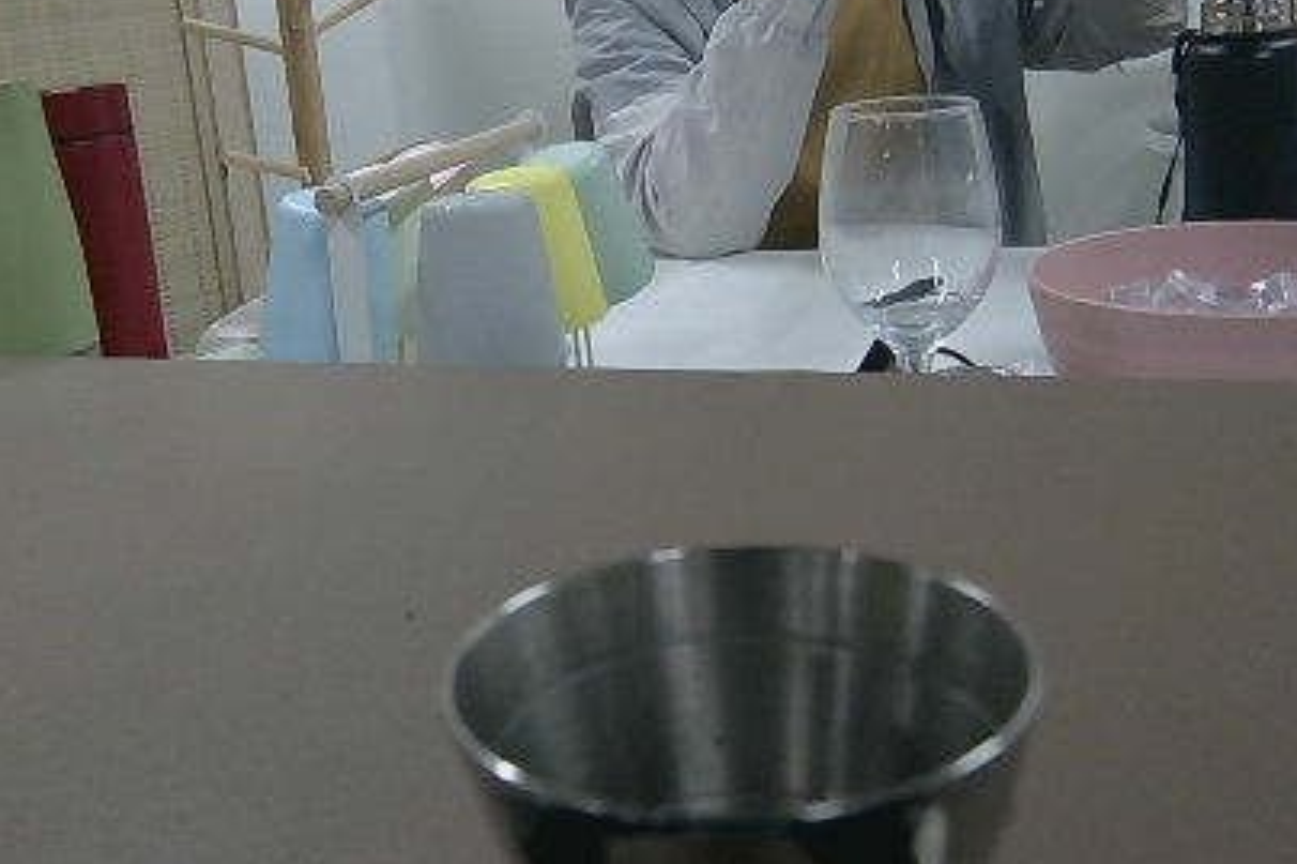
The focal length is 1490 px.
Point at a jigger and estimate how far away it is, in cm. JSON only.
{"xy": [743, 753], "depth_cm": 14.0}
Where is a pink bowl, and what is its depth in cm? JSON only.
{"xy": [1186, 345], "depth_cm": 63.1}
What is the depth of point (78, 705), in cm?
37.4
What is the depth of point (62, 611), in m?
0.431
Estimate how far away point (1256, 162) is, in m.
0.841
